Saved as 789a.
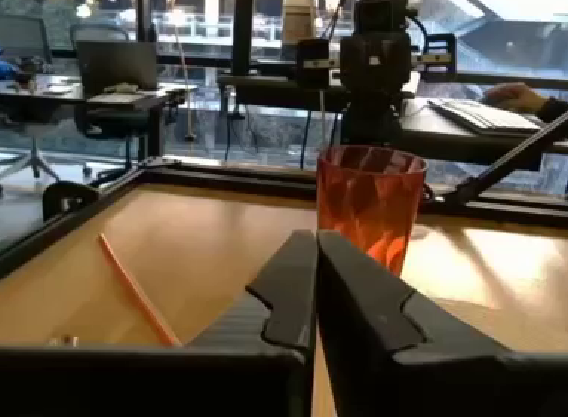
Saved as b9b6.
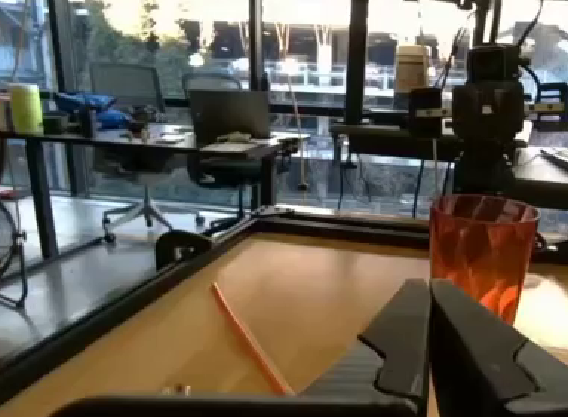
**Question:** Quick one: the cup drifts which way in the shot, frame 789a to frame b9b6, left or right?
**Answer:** Right.

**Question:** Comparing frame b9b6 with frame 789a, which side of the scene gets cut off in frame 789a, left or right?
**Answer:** Left.

